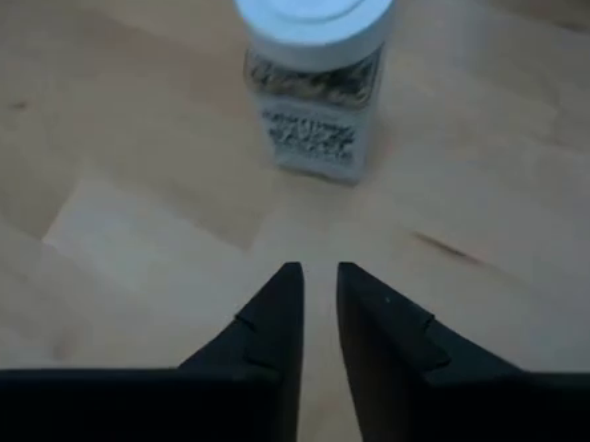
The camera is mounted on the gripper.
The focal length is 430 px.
How far apart are the fingertips and the white cap in metres? -> 0.075
